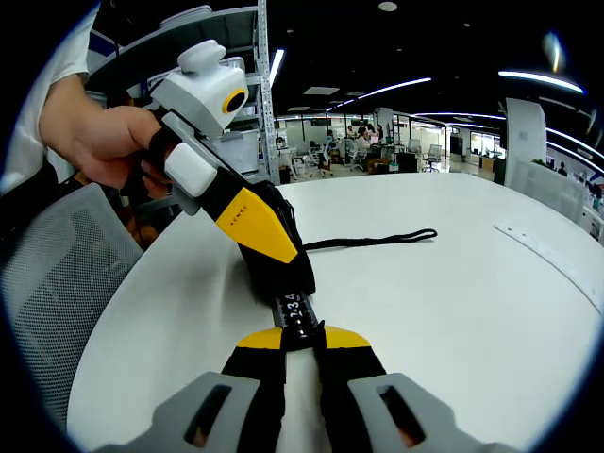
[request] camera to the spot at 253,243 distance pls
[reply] About 122mm.
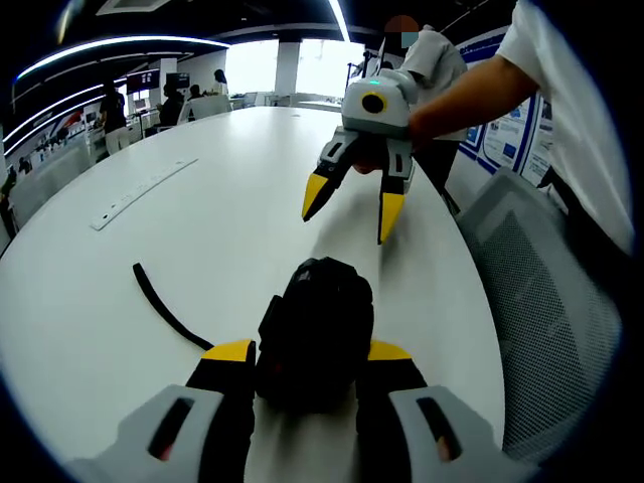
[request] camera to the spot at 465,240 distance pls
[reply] About 314mm.
